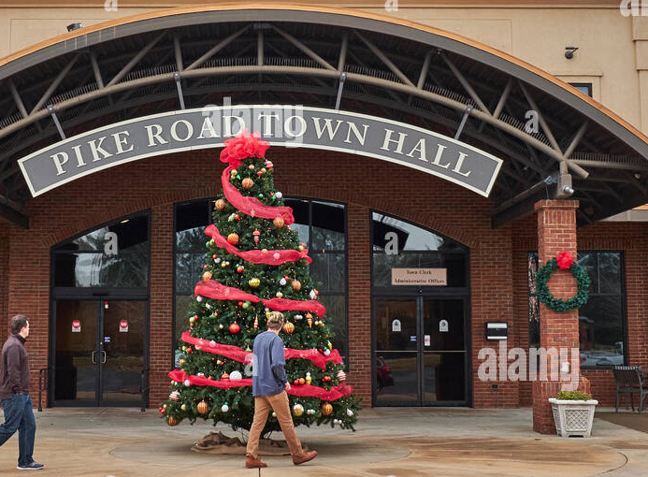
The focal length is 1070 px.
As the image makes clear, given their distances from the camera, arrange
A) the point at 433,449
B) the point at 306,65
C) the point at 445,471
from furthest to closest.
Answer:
the point at 306,65, the point at 433,449, the point at 445,471

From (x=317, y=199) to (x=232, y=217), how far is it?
7.73 metres

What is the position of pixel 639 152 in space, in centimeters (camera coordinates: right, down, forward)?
(481, -132, 1668)

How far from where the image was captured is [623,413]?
2134 cm

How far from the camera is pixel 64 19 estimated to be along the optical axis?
2243cm

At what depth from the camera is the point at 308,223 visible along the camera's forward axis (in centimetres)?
2212

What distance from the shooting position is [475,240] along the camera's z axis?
22.4 metres

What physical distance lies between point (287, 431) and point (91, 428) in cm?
625

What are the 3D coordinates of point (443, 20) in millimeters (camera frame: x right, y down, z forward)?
(2564, -4679, 22913)

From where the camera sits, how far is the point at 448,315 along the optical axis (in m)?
22.4

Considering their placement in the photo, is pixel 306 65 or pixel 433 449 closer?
pixel 433 449

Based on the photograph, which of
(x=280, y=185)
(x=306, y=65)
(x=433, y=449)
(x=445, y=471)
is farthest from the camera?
(x=280, y=185)

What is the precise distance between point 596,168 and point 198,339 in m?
8.02

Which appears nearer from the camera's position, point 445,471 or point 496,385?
point 445,471

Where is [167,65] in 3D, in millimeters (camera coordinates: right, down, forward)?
(-2637, -2929, 17848)

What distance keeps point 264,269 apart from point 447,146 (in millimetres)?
3926

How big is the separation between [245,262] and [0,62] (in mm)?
4988

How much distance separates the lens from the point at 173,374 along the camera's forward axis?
14600 mm

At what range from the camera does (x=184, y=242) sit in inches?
864

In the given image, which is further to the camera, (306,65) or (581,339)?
(581,339)

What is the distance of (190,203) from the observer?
22.0 meters

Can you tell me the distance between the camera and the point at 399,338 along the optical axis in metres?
22.3

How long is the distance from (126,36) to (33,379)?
8.48 metres
